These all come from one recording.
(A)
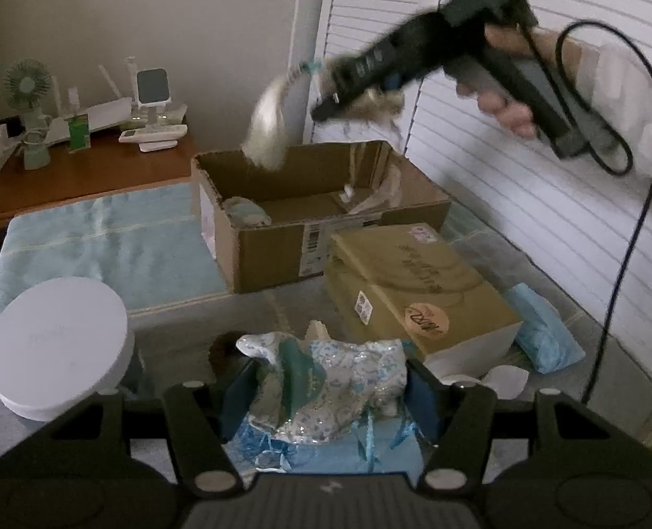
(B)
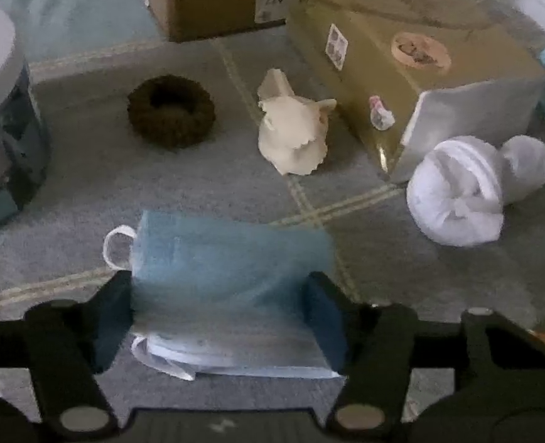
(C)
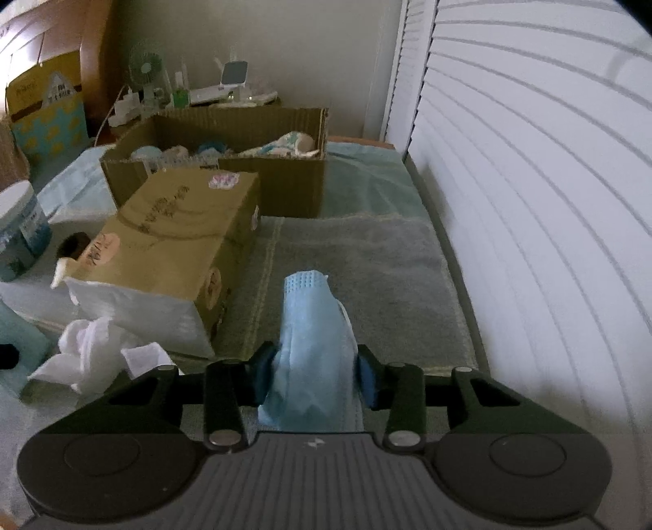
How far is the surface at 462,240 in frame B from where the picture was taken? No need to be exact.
About 19 cm.

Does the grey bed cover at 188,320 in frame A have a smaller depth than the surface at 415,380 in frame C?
Nope.

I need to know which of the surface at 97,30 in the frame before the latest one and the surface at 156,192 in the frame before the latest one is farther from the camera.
The surface at 97,30 in the frame before the latest one.

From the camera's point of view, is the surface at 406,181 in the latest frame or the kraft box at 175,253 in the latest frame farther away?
The surface at 406,181 in the latest frame.

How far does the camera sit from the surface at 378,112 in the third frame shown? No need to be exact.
About 84 cm.

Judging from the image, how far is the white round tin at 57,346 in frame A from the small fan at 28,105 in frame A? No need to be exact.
About 63 cm.

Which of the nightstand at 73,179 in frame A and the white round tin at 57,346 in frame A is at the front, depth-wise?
The white round tin.

